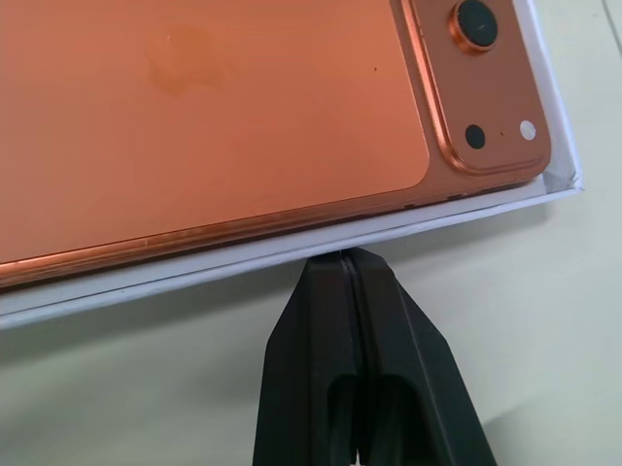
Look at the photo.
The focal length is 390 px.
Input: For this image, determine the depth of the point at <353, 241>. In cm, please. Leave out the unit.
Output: 9.0
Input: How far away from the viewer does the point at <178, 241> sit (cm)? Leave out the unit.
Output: 7.5
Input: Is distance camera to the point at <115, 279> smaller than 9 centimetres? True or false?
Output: true
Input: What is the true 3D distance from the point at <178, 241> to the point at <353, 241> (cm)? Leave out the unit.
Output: 3.9
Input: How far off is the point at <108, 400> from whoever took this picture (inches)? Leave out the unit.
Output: 3.7
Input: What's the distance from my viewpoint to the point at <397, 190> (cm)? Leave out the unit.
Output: 9.3
